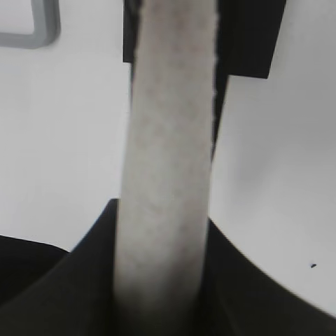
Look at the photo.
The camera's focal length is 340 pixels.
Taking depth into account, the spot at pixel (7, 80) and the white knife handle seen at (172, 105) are 17 cm apart.
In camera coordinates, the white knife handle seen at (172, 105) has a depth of 7 cm.
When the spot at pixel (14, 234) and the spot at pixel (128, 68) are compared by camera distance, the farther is the spot at pixel (14, 234).
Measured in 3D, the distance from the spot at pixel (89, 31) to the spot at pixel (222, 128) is 9 cm.
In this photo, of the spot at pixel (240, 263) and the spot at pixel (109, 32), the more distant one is the spot at pixel (109, 32).
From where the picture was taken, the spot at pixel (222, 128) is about 20 cm away.
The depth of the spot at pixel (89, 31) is 18 cm.
